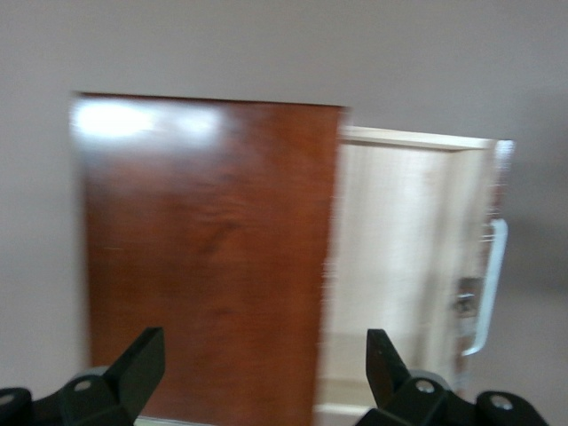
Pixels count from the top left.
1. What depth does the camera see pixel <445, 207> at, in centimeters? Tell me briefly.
Estimated at 40.9 cm.
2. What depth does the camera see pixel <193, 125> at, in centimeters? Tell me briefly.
Estimated at 32.1 cm.
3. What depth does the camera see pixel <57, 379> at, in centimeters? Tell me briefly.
Estimated at 62.6 cm.
